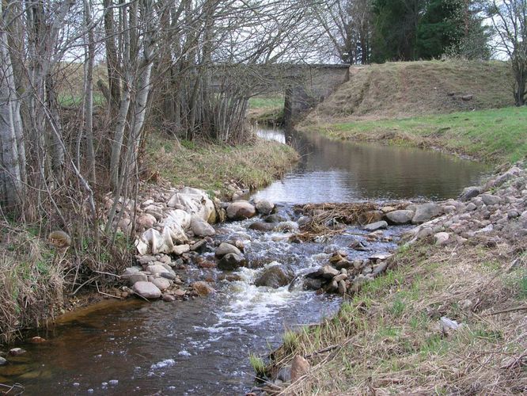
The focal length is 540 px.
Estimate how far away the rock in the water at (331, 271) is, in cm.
732.0
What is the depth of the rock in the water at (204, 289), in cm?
704.3
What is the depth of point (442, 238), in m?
7.262
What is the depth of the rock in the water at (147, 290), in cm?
673.4
